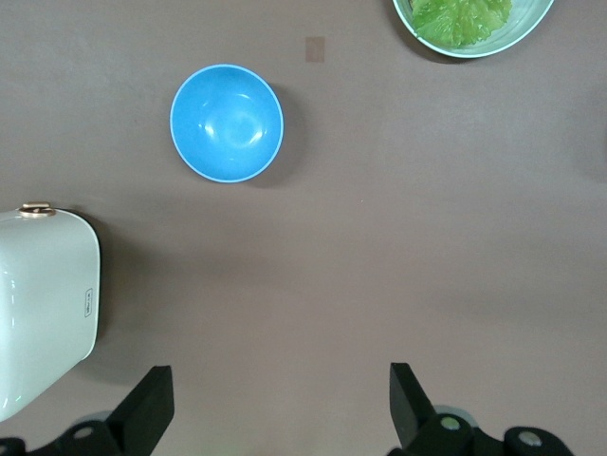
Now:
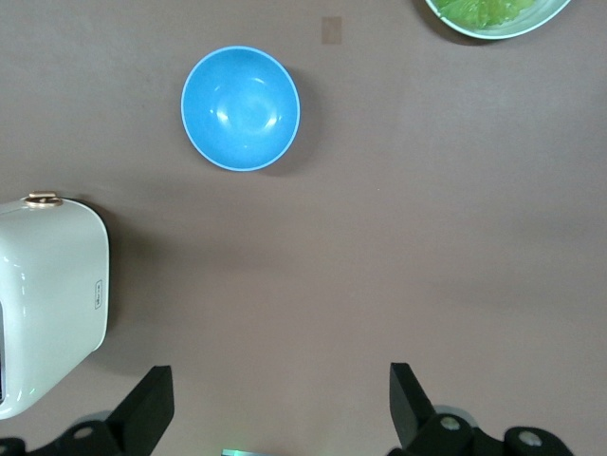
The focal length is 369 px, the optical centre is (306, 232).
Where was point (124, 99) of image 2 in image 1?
[117, 114]
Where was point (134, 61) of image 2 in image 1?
[127, 78]
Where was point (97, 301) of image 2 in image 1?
[87, 309]
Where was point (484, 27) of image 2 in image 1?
[458, 46]
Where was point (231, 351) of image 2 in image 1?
[219, 360]
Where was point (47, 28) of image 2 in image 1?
[46, 47]
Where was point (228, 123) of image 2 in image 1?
[216, 137]
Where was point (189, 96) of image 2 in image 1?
[177, 111]
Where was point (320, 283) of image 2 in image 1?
[306, 293]
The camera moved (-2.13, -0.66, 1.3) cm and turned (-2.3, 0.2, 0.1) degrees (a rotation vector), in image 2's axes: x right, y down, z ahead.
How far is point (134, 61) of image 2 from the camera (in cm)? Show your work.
In image 1: (127, 78)
Lens distortion: small
With the camera's turn undone = (127, 78) rotated by (2.3, -0.2, -0.1) degrees = (122, 60)
Shift in x = 122 - 134 = -12 px
Pixels from centre = 122 - 306 = -184 px
Depth = (focal length * move right - pixels from centre * move ahead) / shift = (369 * (-2.13) - (-184) * 1.3) / (-12) = (-785.97 - (-239.2)) / (-12) = -546.77 / (-12) = 45.6 cm
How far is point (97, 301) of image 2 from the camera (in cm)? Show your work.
In image 1: (87, 309)
Lens distortion: small
With the camera's turn undone = (87, 309) rotated by (2.3, -0.2, -0.1) degrees = (87, 294)
Shift in x = 87 - 97 = -10 px
Pixels from centre = 87 - 306 = -219 px
Depth = (focal length * move right - pixels from centre * move ahead) / shift = (369 * (-2.13) - (-219) * 1.3) / (-10) = (-785.97 - (-284.7)) / (-10) = -501.27 / (-10) = 50.1 cm
